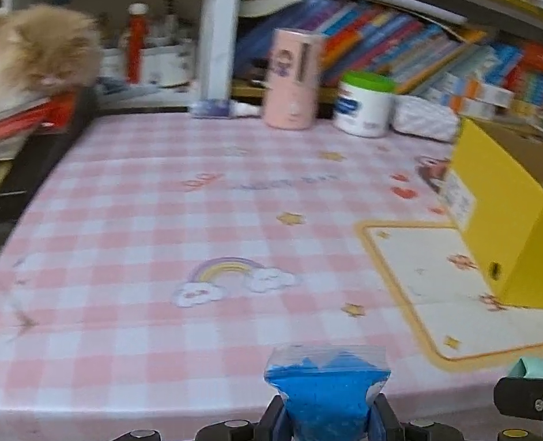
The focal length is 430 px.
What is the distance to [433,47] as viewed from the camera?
818 millimetres

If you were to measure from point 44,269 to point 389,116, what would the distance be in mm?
591

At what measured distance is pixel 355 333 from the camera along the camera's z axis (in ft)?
1.037

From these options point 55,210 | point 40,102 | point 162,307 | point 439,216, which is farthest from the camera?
point 40,102

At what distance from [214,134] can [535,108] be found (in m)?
0.827

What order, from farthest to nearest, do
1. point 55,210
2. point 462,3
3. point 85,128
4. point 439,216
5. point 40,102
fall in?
1. point 462,3
2. point 85,128
3. point 40,102
4. point 439,216
5. point 55,210

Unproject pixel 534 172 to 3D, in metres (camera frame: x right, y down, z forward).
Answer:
(0.347, -0.079, 0.503)

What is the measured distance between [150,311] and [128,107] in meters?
0.570

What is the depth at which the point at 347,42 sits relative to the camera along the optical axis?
79.9 cm

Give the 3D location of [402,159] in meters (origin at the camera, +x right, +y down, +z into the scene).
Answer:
(0.201, -0.101, 0.656)

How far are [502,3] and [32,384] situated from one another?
978mm

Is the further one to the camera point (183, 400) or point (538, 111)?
point (538, 111)

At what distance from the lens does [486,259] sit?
39.9 cm

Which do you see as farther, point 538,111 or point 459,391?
point 538,111

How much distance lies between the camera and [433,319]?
0.338m

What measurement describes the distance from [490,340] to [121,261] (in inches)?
12.93

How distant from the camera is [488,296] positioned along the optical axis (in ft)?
1.216

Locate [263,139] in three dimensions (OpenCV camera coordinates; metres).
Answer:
(-0.015, -0.124, 0.655)

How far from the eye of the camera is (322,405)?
12.2 cm

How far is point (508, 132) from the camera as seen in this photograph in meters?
0.484

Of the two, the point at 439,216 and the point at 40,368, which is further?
the point at 439,216

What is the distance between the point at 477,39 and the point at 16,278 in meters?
0.924

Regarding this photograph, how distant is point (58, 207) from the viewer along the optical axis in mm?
447
